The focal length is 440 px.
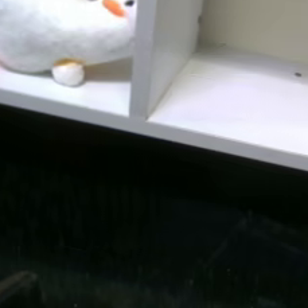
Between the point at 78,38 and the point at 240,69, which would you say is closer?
the point at 78,38

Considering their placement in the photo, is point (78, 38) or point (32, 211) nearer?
point (78, 38)

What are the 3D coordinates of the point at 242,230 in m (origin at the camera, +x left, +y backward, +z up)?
(-0.075, -0.365, -0.065)

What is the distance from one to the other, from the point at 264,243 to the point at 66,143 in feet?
0.74

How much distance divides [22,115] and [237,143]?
0.930ft

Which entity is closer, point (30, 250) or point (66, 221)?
point (30, 250)

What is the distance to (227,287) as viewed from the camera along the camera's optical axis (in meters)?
0.31

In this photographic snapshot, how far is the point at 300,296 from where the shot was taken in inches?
12.06

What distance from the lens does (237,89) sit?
1.258ft

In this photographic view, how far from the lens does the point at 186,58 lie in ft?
1.39

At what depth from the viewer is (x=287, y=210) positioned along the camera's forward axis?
391mm

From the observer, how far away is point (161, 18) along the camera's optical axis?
301 mm

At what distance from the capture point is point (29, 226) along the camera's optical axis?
1.182 ft

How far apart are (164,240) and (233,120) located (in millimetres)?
108

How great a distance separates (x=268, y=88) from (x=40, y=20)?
194mm

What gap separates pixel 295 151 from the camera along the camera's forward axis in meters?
0.30

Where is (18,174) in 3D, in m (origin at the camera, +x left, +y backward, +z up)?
(0.113, -0.418, -0.017)
